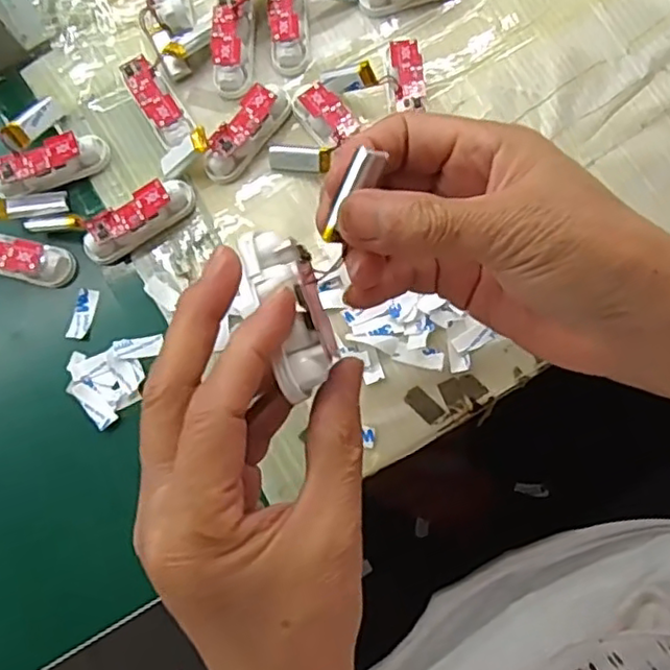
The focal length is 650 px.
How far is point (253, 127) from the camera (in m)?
0.34
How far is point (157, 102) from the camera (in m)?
0.34
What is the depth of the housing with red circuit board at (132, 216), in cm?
34.2
